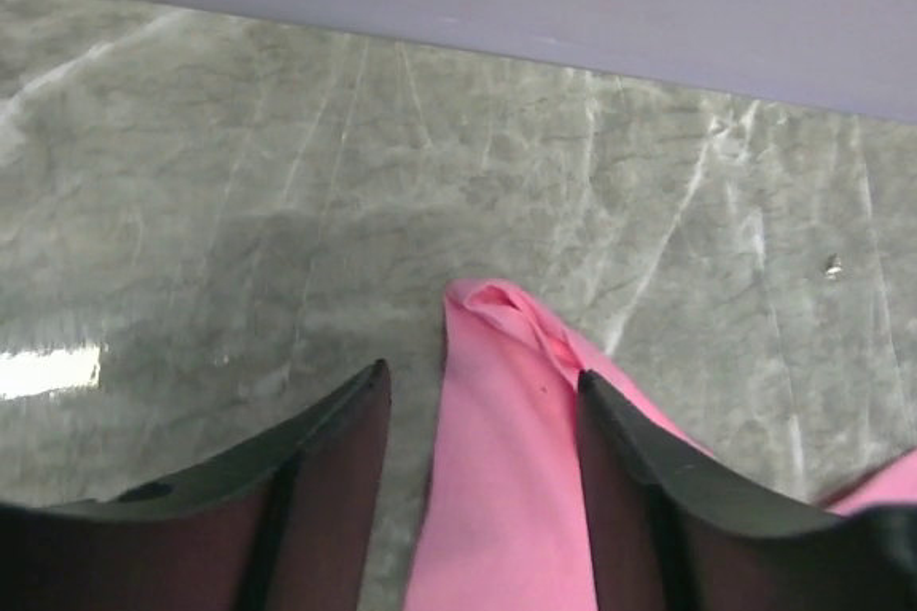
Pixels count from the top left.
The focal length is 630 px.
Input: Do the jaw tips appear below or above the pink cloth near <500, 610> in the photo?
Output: Above
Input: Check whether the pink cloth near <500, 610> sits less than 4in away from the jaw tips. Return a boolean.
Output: False
